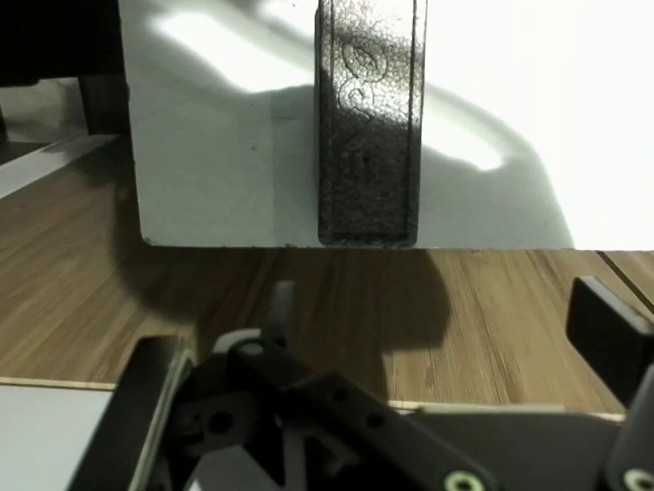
The distance from the camera to the spot at pixel [220, 363] comes out to 116 mm.
Comparing the spot at pixel [408, 399] with the spot at pixel [3, 174], the nearer to the camera is the spot at pixel [408, 399].
The distance from the camera to the spot at pixel [491, 446] comes out to 86 mm.
Relative to the camera, the spot at pixel [633, 322] sits at a depth of 125 mm.
Seen from the camera, the spot at pixel [627, 23] lies at a depth of 240 mm.
The z-distance from the camera to the spot at pixel [227, 54] is 264 mm.
Straight-line distance, the spot at pixel [220, 363] to the spot at pixel [491, 446]: 61 mm.
